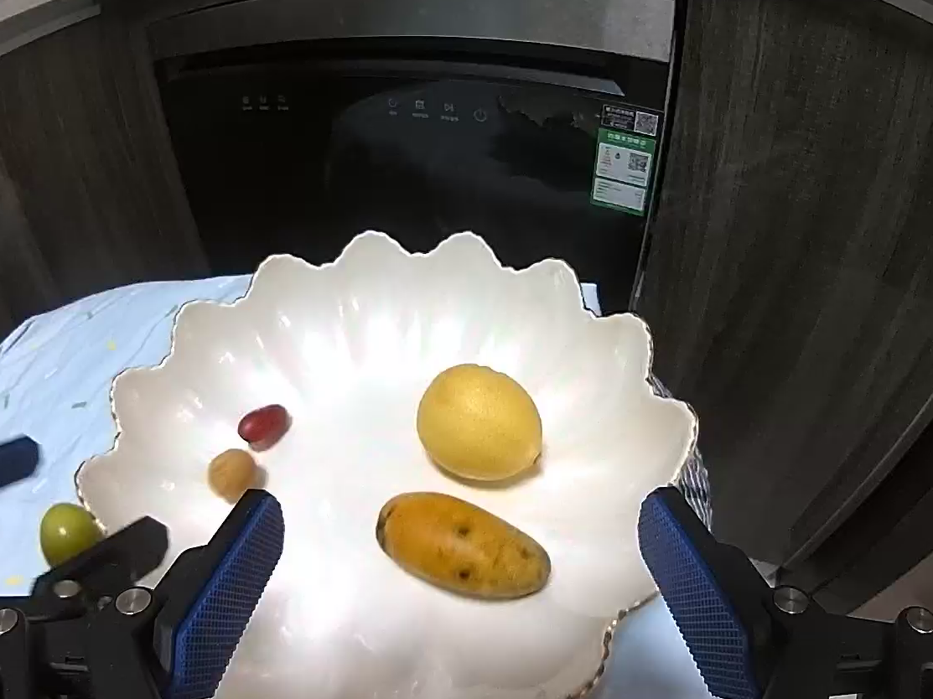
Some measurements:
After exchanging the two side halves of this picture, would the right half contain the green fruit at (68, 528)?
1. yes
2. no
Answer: 1.
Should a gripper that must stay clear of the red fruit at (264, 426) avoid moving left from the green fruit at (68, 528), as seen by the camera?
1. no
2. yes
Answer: 1.
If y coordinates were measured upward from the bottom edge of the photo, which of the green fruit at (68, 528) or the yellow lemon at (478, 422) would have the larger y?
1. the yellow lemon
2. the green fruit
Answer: 1.
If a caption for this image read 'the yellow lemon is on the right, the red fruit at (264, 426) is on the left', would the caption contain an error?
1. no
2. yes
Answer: 1.
